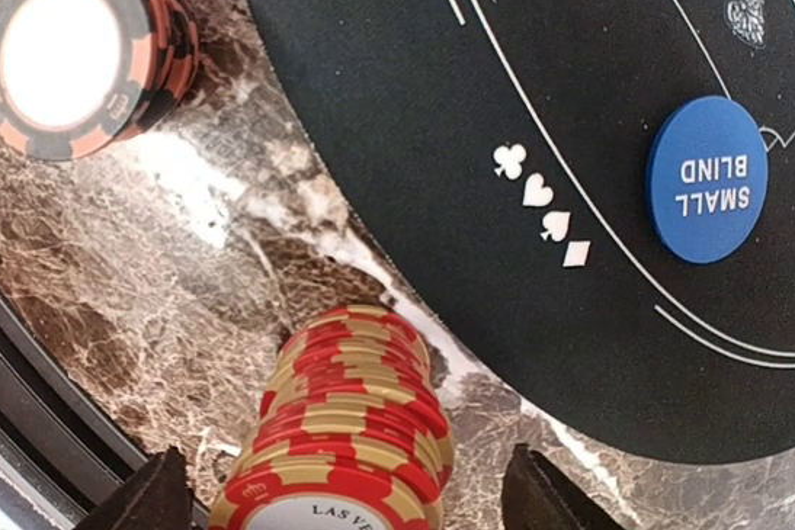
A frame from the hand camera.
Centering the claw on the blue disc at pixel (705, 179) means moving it 10.1cm right and 5.0cm up.
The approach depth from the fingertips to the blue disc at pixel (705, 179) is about 4.8cm.
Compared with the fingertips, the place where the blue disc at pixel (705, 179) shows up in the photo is higher.
